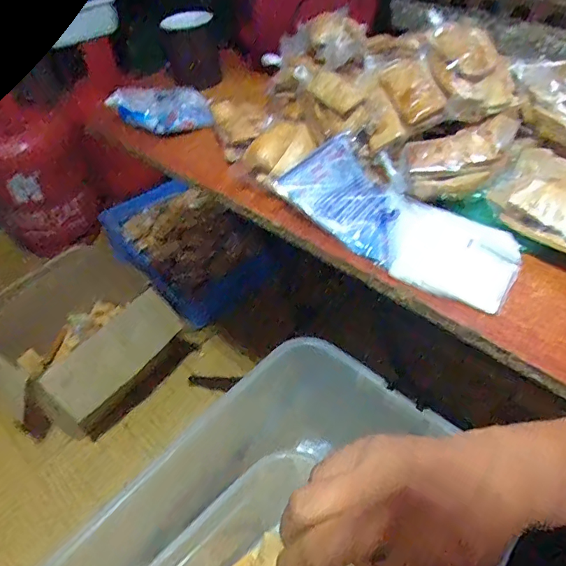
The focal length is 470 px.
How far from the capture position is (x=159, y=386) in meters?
1.175

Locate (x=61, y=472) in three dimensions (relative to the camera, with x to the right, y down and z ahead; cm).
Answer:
(-50.1, 43.0, 105.8)

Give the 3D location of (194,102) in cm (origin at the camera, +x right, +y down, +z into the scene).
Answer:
(-12.3, -25.2, 65.0)

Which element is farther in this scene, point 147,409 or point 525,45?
point 147,409

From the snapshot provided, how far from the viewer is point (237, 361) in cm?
123.2

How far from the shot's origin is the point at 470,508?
216 millimetres

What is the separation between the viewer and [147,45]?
3.882ft

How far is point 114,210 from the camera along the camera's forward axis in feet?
4.697

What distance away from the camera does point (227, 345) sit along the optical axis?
1235mm

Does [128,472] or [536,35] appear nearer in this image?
[536,35]

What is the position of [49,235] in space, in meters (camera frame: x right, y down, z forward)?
(-0.723, -0.146, 1.449)

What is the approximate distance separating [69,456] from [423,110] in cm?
104.5

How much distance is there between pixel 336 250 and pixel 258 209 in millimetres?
108

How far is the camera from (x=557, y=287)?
16.84 inches

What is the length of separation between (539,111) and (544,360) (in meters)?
0.270

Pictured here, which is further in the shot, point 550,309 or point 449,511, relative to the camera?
point 550,309

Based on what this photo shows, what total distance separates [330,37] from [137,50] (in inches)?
34.99

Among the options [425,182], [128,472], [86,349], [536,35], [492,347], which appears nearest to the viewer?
[492,347]

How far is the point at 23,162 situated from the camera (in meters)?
1.344

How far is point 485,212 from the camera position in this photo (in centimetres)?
48.8

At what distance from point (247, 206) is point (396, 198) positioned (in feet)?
0.537

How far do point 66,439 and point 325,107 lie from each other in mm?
967

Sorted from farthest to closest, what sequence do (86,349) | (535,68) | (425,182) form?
1. (86,349)
2. (535,68)
3. (425,182)
